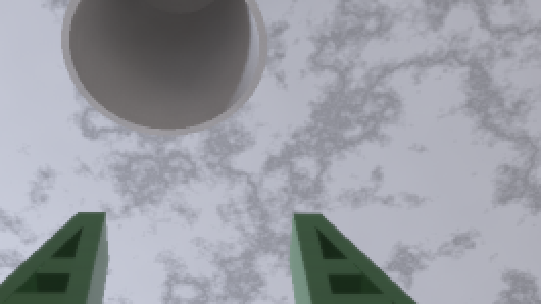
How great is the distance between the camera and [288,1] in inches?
14.11

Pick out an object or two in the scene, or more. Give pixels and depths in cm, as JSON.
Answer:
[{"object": "cup", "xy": [166, 29], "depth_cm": 34.2}]

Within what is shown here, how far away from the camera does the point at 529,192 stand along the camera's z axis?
43.1 cm

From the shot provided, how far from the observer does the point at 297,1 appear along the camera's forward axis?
359mm

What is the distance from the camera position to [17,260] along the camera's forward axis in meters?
0.444

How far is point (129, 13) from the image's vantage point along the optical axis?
1.089 ft
